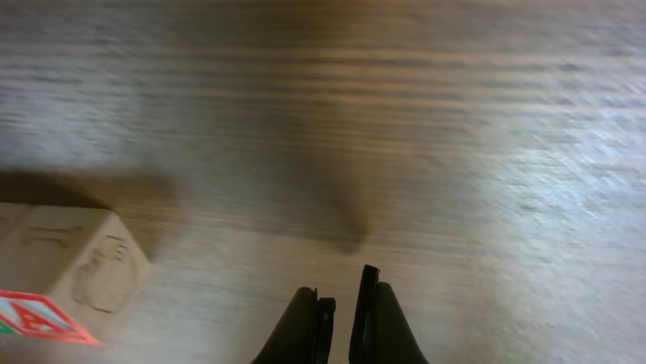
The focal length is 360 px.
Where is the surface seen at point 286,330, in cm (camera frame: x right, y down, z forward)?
(-0.7, 2.8, 6.7)

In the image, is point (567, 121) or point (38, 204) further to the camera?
point (38, 204)

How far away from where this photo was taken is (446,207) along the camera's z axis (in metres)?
0.088

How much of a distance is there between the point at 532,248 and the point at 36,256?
0.447 feet

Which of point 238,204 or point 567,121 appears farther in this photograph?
point 238,204

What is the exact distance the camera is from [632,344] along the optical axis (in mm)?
115

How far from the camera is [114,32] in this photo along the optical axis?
7.1 centimetres

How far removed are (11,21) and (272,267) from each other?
0.091 m

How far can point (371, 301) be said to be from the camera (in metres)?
0.081

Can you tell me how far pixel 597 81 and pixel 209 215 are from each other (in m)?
0.097

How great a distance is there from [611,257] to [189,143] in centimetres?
11.1

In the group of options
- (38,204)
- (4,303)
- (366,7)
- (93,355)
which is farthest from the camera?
(93,355)

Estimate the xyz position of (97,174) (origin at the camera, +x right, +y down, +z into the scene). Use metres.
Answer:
(-0.065, -0.002, 0.101)

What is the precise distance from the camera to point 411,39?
63 mm

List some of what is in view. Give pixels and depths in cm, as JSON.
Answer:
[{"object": "cube", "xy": [67, 277], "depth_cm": 9.6}]

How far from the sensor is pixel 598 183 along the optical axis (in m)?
0.076

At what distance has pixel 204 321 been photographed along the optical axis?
0.159 metres

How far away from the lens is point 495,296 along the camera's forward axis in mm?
110
